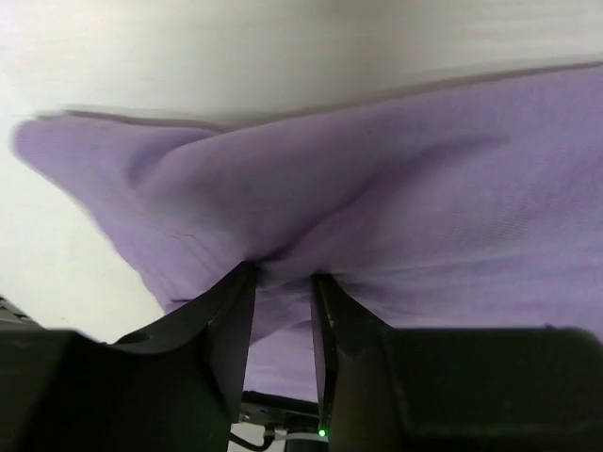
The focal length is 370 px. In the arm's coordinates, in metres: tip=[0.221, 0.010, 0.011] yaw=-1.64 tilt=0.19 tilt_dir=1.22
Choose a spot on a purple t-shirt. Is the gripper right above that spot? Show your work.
Purple t-shirt: at (424, 189)
Where the gripper would land: (281, 271)
Error right in the image ≈ 0.041 m
Error up in the image ≈ 0.056 m
Image right, in the arm's axes = (cos(yaw), sin(yaw)) = (cos(-1.64), sin(-1.64)) = (-0.069, -0.998)
Image up, in the arm's axes = (-sin(yaw), cos(yaw)) = (0.998, -0.069)
Move = error right × image right + error up × image up = 0.041 × (-0.069, -0.998) + 0.056 × (0.998, -0.069) = (0.053, -0.045) m
Goal = tip + move = (0.221, 0.010) + (0.053, -0.045) = (0.274, -0.035) m
Distance to move = √(0.053² + (-0.045)²) = 0.070 m
Lined up (within 0.02 m)? 0.070 ≥ 0.02, so no
